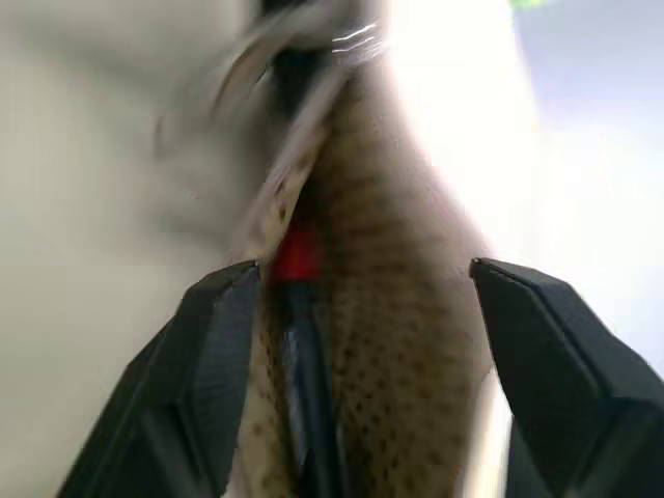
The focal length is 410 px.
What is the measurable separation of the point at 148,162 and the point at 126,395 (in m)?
0.108

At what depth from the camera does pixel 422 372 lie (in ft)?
0.440

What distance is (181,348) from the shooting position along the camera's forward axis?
66mm

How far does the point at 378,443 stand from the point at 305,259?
0.232ft

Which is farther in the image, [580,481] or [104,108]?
[104,108]

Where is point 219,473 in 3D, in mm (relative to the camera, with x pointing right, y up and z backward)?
(-18, -38, -69)

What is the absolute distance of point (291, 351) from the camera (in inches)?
6.16

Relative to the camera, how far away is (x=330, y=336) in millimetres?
159

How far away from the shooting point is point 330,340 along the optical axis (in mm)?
159

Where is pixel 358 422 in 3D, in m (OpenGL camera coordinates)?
(0.012, -0.064, -0.150)

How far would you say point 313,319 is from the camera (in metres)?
0.158

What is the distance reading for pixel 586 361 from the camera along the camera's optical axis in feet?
0.203

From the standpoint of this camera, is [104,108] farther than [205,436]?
Yes

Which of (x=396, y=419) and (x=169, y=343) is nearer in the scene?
(x=169, y=343)

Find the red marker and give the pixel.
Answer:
[299, 259]

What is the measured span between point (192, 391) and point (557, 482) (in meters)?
0.061

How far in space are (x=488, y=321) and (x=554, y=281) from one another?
18mm

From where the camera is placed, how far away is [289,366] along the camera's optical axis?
156 mm
